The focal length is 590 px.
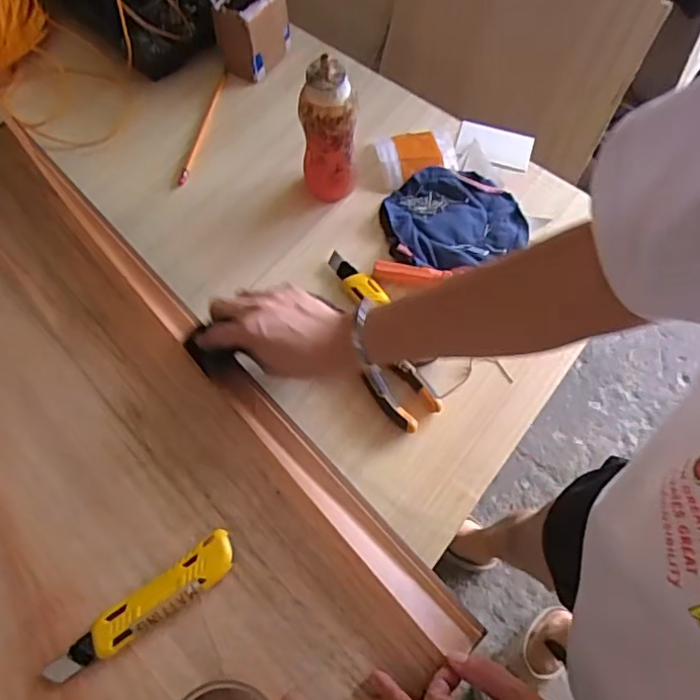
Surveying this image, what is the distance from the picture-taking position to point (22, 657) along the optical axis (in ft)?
1.54

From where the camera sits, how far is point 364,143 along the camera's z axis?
725 millimetres

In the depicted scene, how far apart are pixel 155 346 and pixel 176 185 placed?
0.751 ft

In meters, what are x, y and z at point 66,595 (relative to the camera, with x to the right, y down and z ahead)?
(-0.236, 0.204, 0.489)

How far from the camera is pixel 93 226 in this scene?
2.029ft

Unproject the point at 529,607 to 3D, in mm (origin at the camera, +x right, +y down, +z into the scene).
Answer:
(375, 538, 1231)

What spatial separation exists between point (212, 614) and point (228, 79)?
0.64 meters

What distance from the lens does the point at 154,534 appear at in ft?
1.68

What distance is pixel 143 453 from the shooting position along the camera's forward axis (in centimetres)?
53.7

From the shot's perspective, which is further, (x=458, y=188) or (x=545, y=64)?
(x=545, y=64)

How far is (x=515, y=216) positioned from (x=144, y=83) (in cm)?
50.4

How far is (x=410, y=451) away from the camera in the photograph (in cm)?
58.7

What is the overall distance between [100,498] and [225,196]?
1.201 feet

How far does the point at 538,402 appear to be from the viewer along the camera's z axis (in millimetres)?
600

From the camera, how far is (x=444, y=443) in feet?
1.94

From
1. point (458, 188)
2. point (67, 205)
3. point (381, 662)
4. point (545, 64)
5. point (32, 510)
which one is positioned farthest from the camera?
point (545, 64)

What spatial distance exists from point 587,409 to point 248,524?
1123 millimetres

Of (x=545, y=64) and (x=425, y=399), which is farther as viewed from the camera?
(x=545, y=64)

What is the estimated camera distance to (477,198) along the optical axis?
68.8cm

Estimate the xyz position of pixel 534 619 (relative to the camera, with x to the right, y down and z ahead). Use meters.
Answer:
(0.377, 0.550, 1.201)

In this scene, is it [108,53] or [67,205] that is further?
[108,53]

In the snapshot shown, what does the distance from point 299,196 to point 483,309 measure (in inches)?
13.39

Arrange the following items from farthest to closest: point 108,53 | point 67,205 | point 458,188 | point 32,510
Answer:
point 108,53 > point 458,188 > point 67,205 > point 32,510
